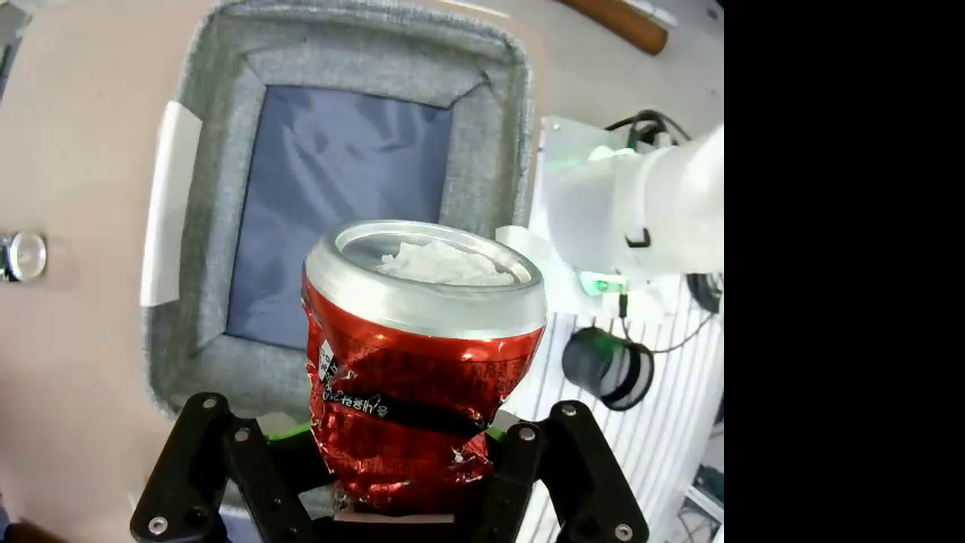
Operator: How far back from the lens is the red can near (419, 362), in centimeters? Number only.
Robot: 8.3
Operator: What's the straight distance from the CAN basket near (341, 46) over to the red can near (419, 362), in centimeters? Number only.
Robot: 27.6
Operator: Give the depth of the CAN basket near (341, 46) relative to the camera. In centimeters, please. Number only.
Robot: 27.8
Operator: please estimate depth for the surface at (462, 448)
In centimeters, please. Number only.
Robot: 8.9
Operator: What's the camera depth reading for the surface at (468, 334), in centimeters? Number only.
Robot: 8.1
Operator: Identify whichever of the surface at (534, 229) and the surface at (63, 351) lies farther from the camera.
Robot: surface at (534, 229)
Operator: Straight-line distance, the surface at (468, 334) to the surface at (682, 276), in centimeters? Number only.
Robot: 59.5
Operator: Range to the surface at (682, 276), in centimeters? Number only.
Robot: 47.2
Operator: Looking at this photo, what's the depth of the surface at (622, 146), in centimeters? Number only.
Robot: 43.9
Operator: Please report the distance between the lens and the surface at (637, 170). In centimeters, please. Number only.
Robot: 29.3
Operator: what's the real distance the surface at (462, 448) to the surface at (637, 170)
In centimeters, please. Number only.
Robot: 32.7
